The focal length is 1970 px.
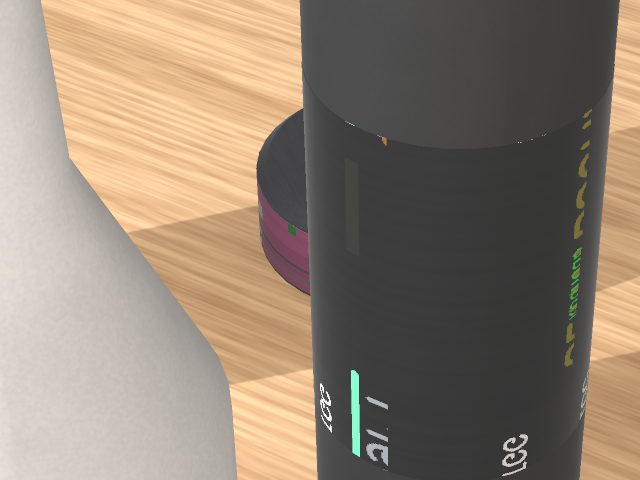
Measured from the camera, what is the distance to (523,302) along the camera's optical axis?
48.4cm

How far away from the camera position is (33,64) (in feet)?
0.93

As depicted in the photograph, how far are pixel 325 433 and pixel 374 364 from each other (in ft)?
0.15

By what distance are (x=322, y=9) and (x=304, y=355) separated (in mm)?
193

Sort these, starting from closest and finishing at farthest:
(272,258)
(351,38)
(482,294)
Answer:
(351,38), (482,294), (272,258)

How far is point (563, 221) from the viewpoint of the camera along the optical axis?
1.561 feet

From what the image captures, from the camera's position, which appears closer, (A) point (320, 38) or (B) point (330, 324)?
(A) point (320, 38)

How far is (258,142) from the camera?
70.7 centimetres

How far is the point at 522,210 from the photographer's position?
1.527 ft

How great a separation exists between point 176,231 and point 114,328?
1.193ft

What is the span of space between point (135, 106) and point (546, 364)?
268mm

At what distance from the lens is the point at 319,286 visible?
50.8 centimetres

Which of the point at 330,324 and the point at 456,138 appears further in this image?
the point at 330,324

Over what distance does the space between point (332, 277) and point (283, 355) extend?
0.13 metres

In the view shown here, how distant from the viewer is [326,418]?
0.54 meters

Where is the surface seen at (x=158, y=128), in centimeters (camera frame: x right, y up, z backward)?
(-5.9, 4.1, -71.5)

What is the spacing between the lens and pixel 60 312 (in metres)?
0.30

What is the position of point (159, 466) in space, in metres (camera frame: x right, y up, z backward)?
(-0.026, -0.036, -0.313)

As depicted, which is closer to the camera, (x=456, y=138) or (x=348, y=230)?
(x=456, y=138)

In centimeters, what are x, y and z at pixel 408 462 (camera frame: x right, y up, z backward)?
(2.3, -5.9, -51.9)

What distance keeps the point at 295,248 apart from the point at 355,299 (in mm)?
135

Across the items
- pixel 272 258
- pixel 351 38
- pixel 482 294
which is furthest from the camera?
pixel 272 258

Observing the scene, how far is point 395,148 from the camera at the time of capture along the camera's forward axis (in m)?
0.46
